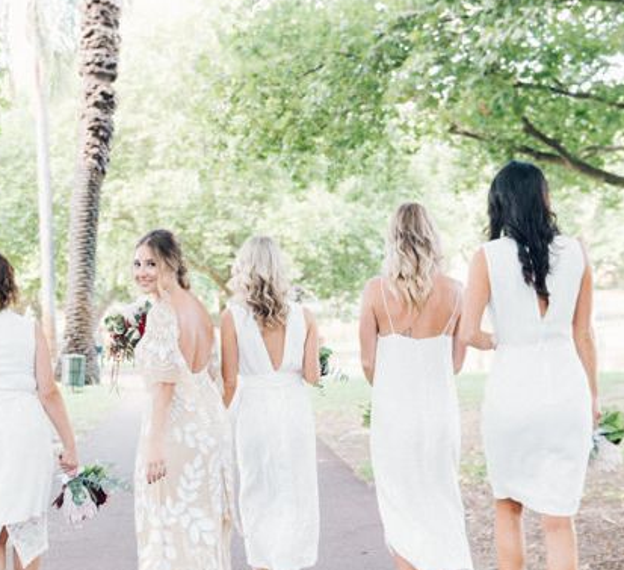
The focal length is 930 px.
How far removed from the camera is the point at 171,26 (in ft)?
108

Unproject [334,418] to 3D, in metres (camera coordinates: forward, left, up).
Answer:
(17.03, -0.42, -2.44)

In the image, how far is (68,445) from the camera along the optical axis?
17.0 ft

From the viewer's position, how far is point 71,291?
66.3 feet

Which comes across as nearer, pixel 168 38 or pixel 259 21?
pixel 259 21

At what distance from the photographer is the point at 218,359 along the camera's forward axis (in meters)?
5.28

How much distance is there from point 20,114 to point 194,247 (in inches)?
437

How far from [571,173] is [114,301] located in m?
31.0

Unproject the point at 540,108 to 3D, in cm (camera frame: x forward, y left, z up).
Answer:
(1509, -373, 289)

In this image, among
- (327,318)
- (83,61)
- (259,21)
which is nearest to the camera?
(259,21)

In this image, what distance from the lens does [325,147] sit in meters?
14.8

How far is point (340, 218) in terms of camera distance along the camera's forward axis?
31416 mm

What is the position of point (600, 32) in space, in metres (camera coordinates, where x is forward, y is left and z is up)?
(14.26, -4.47, 3.91)

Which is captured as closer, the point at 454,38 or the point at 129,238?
the point at 454,38

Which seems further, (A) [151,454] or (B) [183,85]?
(B) [183,85]

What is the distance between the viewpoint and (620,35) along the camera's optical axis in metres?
13.7

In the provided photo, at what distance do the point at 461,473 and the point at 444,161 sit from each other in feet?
66.9

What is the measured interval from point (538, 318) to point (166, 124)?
28.3 meters

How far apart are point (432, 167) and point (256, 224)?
6501mm

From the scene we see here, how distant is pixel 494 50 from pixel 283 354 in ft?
21.0

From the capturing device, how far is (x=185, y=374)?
4859 mm

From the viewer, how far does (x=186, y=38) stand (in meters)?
32.5

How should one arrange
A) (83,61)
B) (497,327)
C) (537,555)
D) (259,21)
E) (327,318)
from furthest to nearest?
(327,318)
(83,61)
(259,21)
(537,555)
(497,327)
